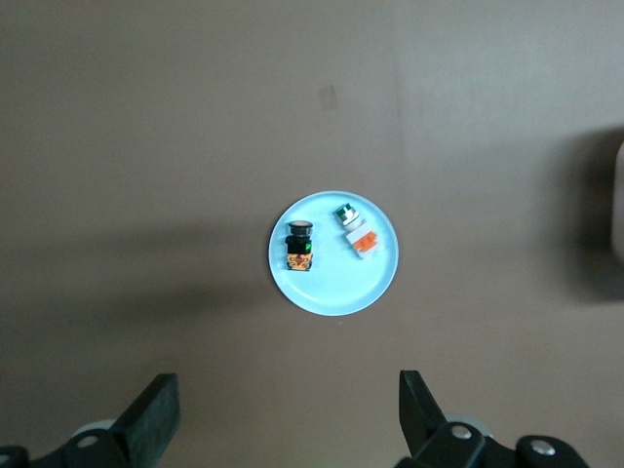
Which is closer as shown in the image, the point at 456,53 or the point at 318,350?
the point at 456,53

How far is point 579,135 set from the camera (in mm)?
509

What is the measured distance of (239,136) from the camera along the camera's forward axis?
0.524 m

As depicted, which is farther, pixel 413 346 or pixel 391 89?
pixel 413 346

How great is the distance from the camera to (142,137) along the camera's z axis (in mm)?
528

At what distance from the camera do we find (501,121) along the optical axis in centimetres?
50.8

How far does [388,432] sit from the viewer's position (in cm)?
62.0

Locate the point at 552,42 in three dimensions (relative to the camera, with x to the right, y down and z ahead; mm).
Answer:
(307, -253, 485)

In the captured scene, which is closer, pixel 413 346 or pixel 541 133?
pixel 541 133

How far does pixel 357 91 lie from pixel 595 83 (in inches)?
12.32

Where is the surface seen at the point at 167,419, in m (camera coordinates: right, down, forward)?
(-0.055, 0.067, 0.139)

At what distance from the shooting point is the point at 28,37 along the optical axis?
504mm

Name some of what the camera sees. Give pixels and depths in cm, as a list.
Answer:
- orange switch (364, 239): 52.4 cm
- small blue plate (333, 292): 56.8 cm

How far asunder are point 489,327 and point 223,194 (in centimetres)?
44.6

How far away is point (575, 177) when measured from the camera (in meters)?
0.521

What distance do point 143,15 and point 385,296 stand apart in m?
0.512

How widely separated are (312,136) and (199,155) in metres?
0.161

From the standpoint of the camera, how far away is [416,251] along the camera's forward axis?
1.810ft
